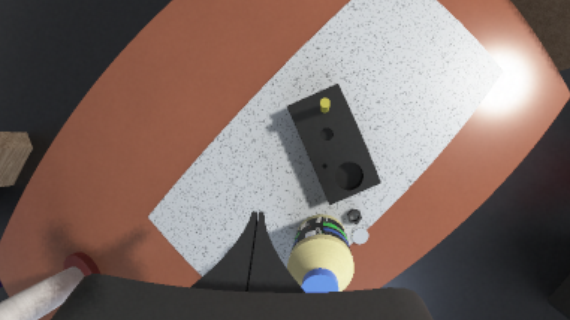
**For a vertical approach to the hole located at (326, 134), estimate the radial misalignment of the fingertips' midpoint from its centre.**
69 mm

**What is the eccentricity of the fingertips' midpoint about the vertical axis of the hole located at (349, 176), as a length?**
68 mm

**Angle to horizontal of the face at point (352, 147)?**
0°

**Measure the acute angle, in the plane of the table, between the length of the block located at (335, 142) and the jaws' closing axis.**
66°

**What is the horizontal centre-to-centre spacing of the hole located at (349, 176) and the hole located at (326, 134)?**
53 mm

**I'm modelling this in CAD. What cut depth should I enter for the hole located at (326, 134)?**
8 mm

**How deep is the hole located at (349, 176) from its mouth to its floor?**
17 mm

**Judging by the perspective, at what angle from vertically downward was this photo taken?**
8°

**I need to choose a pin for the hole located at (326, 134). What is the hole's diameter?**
15 mm

